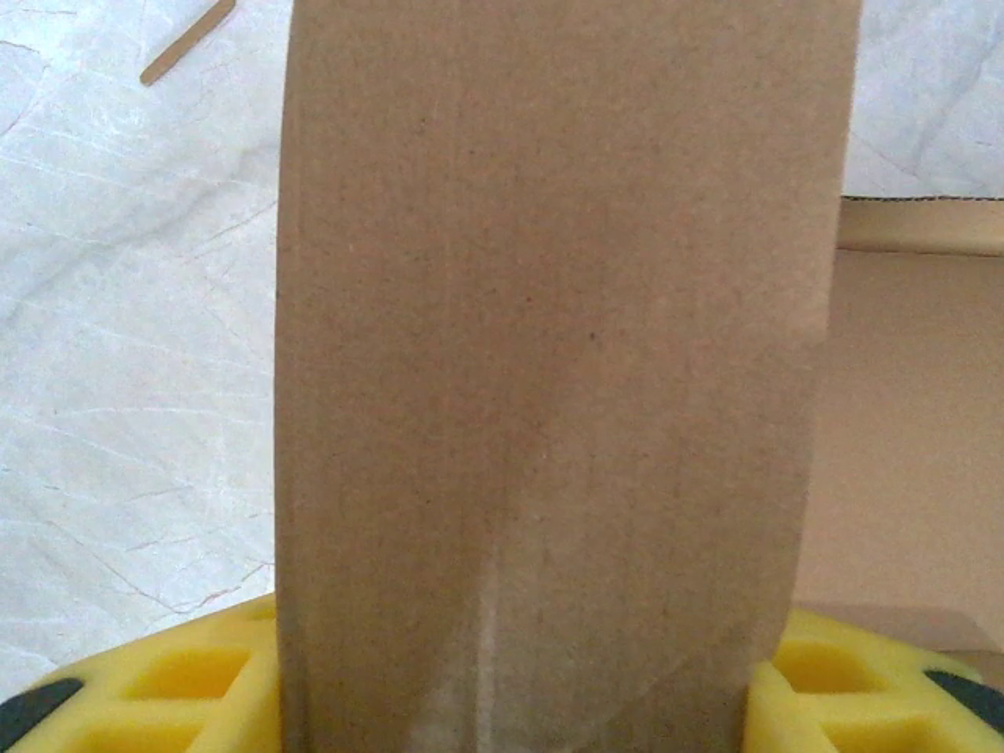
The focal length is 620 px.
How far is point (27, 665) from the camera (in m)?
0.214
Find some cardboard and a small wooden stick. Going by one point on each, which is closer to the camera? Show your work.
Cardboard: at (559, 210), depth ≈ 5.5 cm
Small wooden stick: at (165, 61), depth ≈ 19.5 cm
Comparison: 5.5 < 19.5
Closer to the camera: cardboard
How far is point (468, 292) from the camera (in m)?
0.056
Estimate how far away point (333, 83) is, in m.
0.055
